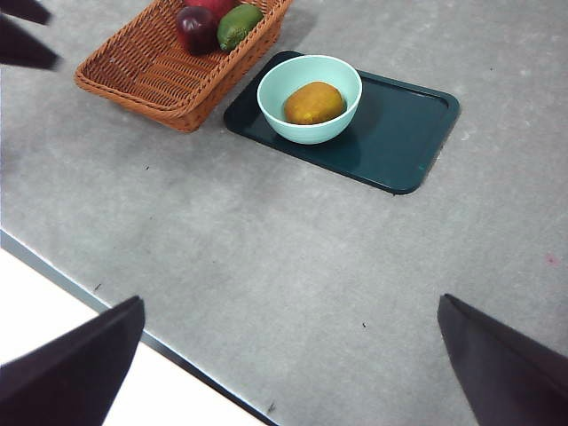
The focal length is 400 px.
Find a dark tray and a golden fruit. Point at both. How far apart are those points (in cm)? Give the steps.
Dark tray: at (399, 134), depth ≈ 48.0 cm
Golden fruit: at (315, 103), depth ≈ 46.3 cm
Difference in the image plane ≈ 10.7 cm
Depth difference = 48.0 - 46.3 = 1.7 cm
Distance = √(difference in the image plane² + depth difference²) = √(10.7² + 1.7²) = 10.8 cm
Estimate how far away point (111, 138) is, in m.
0.535
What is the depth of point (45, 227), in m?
0.466
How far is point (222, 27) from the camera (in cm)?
55.1
